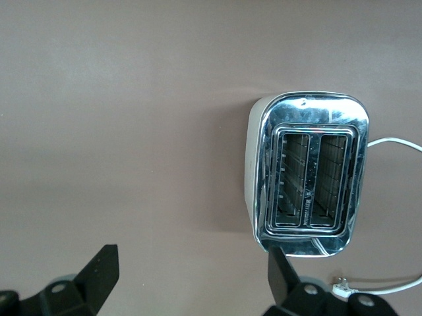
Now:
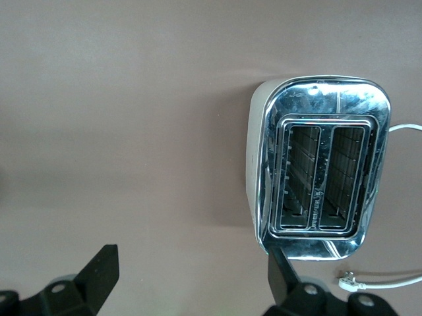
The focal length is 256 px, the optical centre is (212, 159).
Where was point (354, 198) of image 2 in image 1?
[340, 198]
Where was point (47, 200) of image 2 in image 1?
[57, 204]
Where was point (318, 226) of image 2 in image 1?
[310, 224]
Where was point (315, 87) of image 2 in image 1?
[304, 100]
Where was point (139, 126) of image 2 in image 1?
[147, 136]
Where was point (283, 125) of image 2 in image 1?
[277, 132]
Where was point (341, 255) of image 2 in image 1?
[331, 251]
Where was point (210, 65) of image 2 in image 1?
[213, 83]
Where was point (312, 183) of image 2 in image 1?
[303, 185]
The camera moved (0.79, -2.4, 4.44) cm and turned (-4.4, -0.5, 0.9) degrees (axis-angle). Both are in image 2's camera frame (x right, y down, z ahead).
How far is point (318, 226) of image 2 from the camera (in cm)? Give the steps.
In image 1: (310, 224)
Lens distortion: small
With the camera's turn undone = (310, 224) rotated by (4.4, 0.5, -0.9) degrees = (312, 202)
Parallax in y = 202 − 226 = -24 px
Pixels from centre = 202 − 159 = 43 px
Depth = (focal length × move down − pixels from centre × move ahead) ÷ parallax = (256 × (-2.4) − 43 × 4.44) ÷ (-24) = (-614.4 − 190.92) ÷ (-24) = -805.32 ÷ (-24) = 33.6 cm
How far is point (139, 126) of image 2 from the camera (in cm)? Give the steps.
In image 1: (147, 136)
Lens distortion: small
With the camera's turn undone = (147, 136) rotated by (4.4, 0.5, -0.9) degrees = (148, 117)
Parallax in x = 148 − 139 = 9 px, too small to triangulate
Estimated depth ≈ 49.2 cm
